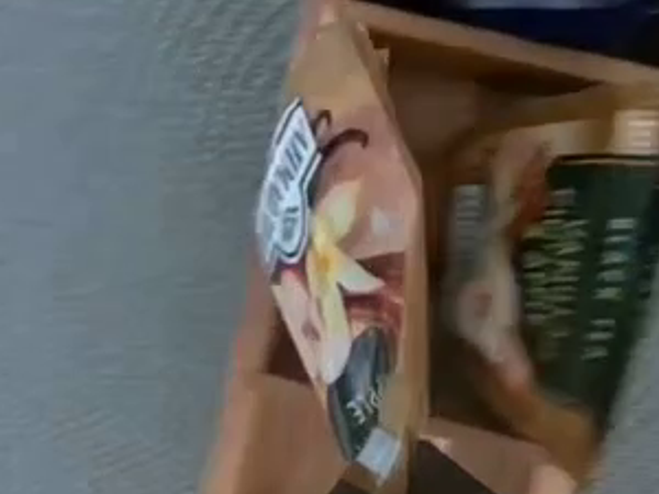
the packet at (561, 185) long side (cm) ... 6
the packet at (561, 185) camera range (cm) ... 12
